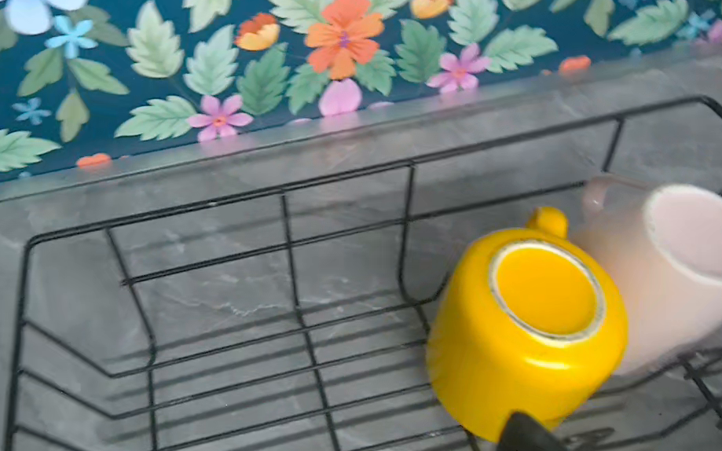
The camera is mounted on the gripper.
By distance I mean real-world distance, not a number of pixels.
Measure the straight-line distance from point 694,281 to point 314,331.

8.7in.

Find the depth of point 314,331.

15.8in.

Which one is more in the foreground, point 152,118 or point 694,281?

Point 694,281.

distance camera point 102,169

18.6in.

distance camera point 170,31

15.9in.

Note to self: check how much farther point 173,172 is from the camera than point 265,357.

3.0in.

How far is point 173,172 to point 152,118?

2.1in.

